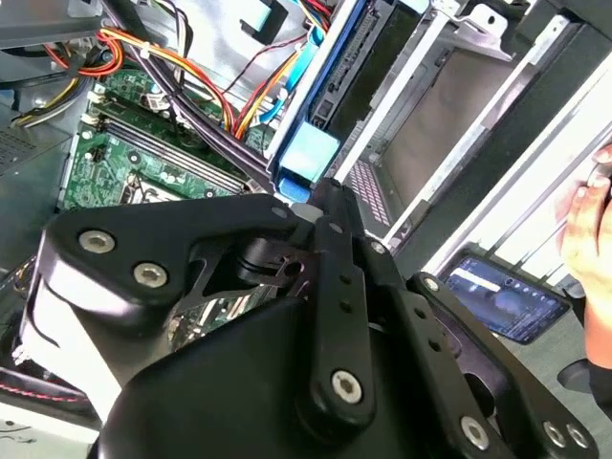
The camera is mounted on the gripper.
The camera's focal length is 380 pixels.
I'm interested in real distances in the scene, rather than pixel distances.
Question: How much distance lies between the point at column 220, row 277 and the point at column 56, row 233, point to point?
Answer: about 4.7cm

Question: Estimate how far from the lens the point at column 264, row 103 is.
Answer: about 28.0cm

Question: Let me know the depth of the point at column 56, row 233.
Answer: about 6.9cm

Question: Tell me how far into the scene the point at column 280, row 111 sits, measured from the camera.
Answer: about 27.8cm

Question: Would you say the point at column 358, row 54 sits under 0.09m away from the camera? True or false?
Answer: false

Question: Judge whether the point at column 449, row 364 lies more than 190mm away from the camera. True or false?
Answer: false

